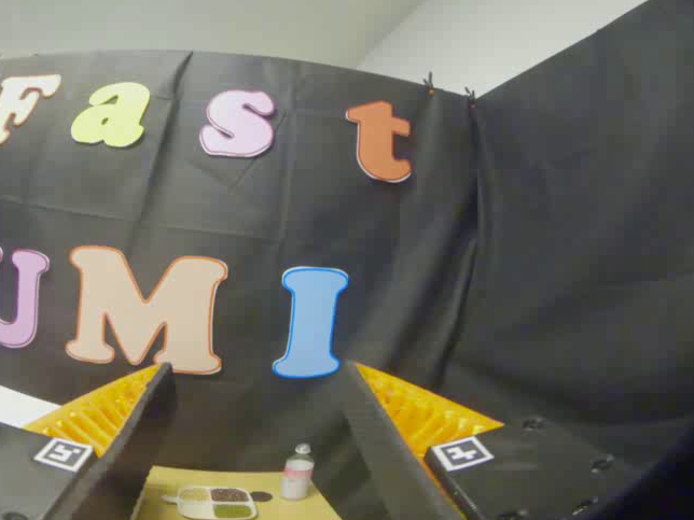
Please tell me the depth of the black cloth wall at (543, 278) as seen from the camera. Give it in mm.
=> 762
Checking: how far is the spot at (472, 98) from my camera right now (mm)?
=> 1115
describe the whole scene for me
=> A two-jaw gripper with black fingers and yellow-orange ribbed inner pads reaches in from the bottom, with a square black-and-white marker on each finger. Behind it hangs a black cloth with large colorful letters in two rows, the upper one reading "Fast" and the lower one ending in "UMI". Below, between the fingers, a tan surface holds a small bottle and a white divided tray with what look like grains or spices.
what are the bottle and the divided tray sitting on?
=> a tan, flat surface
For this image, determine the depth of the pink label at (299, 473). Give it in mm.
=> 606
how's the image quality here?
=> It's evenly lit but a bit soft, with fine detail on the small items hard to make out.
